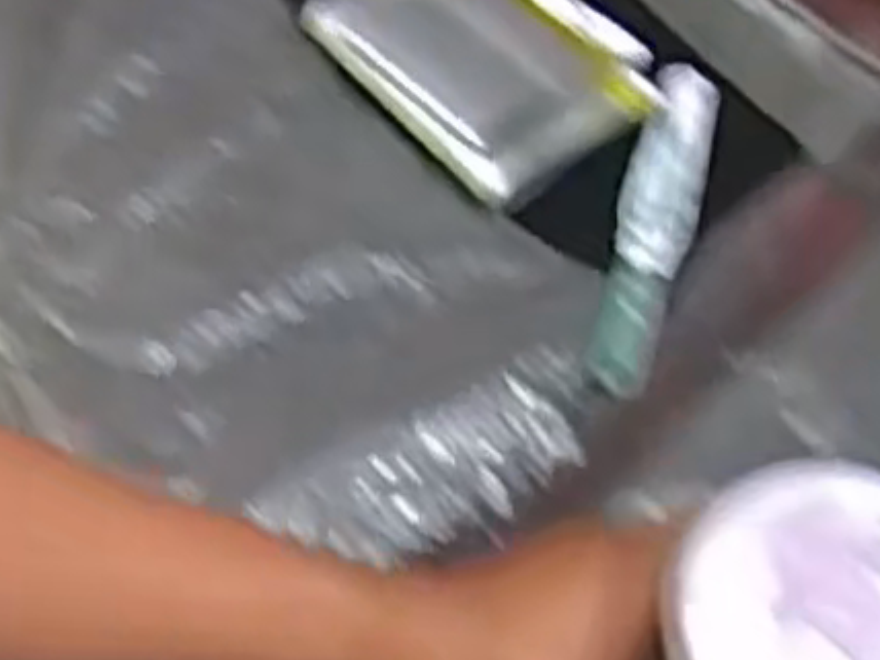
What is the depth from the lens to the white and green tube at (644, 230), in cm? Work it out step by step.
Edge pixels: (691, 64), (617, 399)
Physical span parallel to the image plane: about 18.1 cm
Span in the image = sqrt((691 - 617)^2 + (399 - 64)^2) = 343 px
Focal length: about 1470 px
Depth = focal length * physical span / span in the image = 1470 * 18.1 / 343 = 77.6 cm
